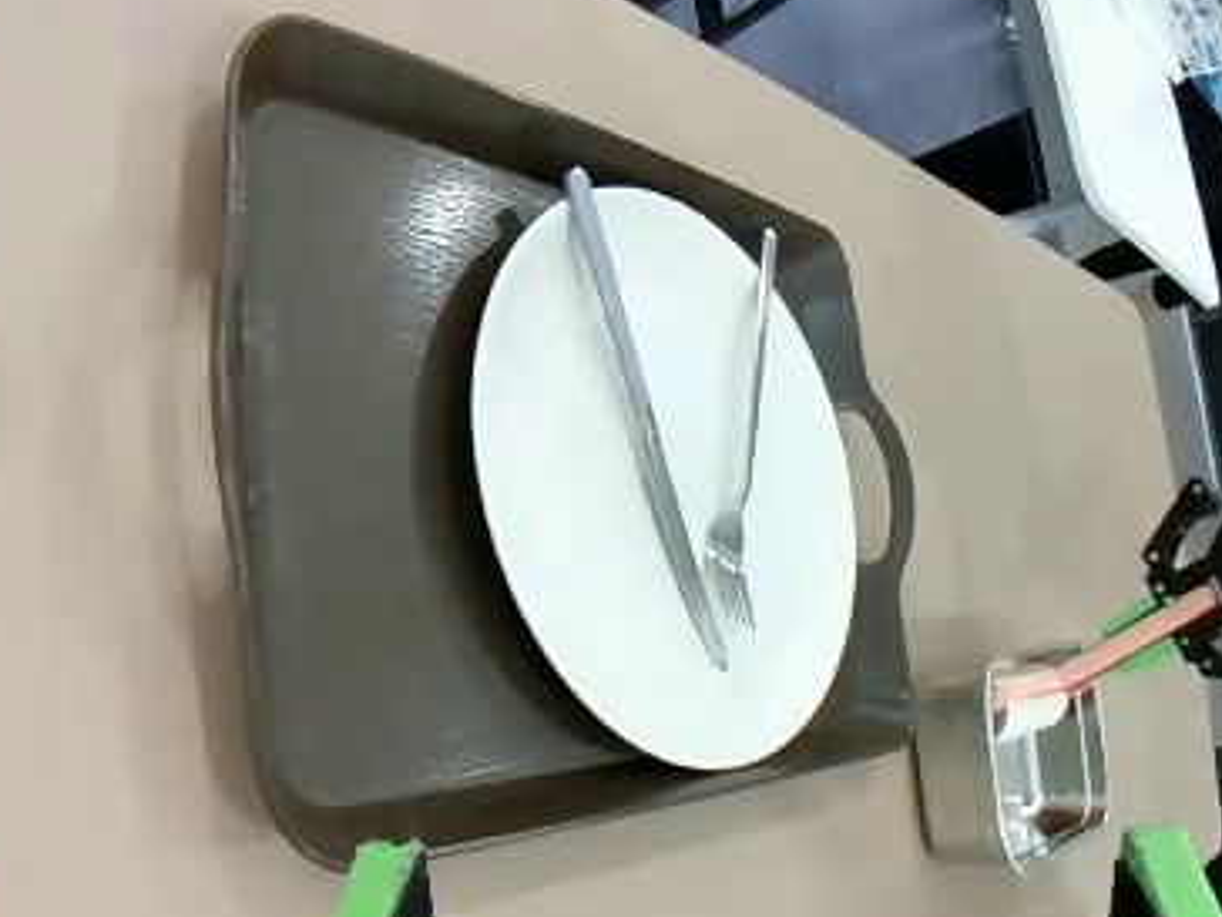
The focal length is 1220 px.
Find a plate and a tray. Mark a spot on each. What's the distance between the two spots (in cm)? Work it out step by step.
Plate: pixel (569, 518), depth ≈ 46.7 cm
Tray: pixel (411, 713), depth ≈ 40.8 cm
Offset in the image plane ≈ 8.2 cm
Depth offset = 46.7 - 40.8 = 5.9 cm
Straight-line distance = √(offset in the image plane² + depth offset²) = √(8.2² + 5.9²) = 10.1 cm
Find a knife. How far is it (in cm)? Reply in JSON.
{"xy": [642, 428], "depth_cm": 50.6}
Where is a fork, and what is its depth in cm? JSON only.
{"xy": [726, 535], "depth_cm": 55.4}
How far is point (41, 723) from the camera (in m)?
0.30
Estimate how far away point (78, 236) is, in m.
0.33
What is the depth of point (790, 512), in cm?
59.4
